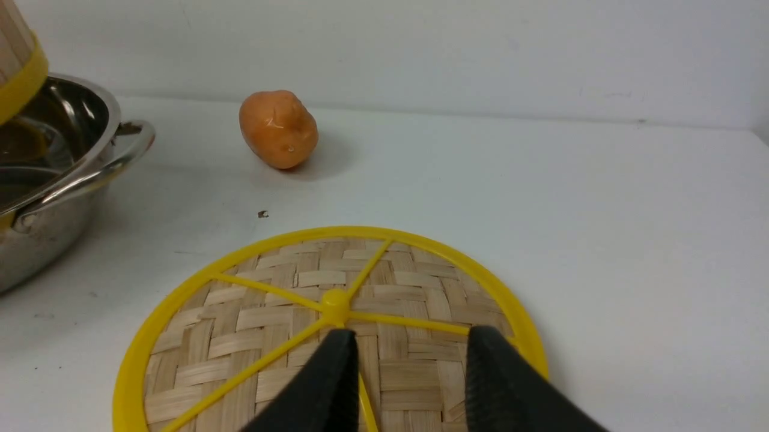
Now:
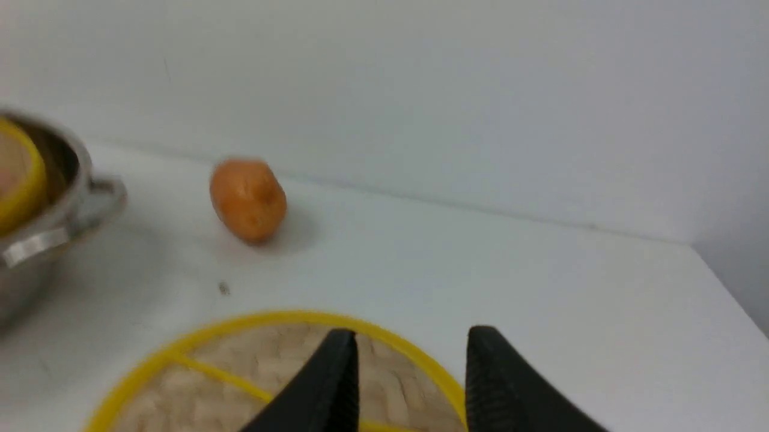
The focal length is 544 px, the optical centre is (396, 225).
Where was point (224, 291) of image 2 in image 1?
[262, 215]
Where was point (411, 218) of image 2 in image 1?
[446, 133]
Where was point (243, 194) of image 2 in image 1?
[272, 123]
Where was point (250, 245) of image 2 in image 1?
[284, 172]
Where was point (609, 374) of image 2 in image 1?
[665, 265]
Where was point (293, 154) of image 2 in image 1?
[319, 80]
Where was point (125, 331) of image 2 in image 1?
[169, 259]
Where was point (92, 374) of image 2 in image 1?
[141, 300]
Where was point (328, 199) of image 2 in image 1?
[358, 123]
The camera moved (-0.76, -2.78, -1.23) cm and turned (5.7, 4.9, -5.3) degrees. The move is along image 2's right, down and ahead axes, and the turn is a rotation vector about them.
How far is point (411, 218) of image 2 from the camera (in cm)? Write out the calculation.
Same point in image 1: (446, 133)
Lens distortion: small
Corrected for the turn = (446, 133) rotated by (-5.7, -4.9, 5.3) degrees = (405, 191)
Disparity in y = 191 - 218 = -27 px
Pixels from centre = 191 - 225 = -34 px
Depth = (focal length · move down - pixels from centre · move ahead) / disparity = (544 · (-2.78) - (-34) · (-1.23)) / (-27) = (-1512.32 - 41.82) / (-27) = -1554.14 / (-27) = 57.6 cm
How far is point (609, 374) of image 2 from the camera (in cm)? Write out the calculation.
Same point in image 1: (665, 265)
Lens distortion: small
Corrected for the turn = (665, 265) rotated by (-5.7, -4.9, 5.3) degrees = (606, 340)
Disparity in y = 340 - 374 = -34 px
Pixels from centre = 340 - 225 = 115 px
Depth = (focal length · move down - pixels from centre · move ahead) / disparity = (544 · (-2.78) - 115 · (-1.23)) / (-34) = (-1512.32 - (-141.45)) / (-34) = -1370.87 / (-34) = 40.3 cm
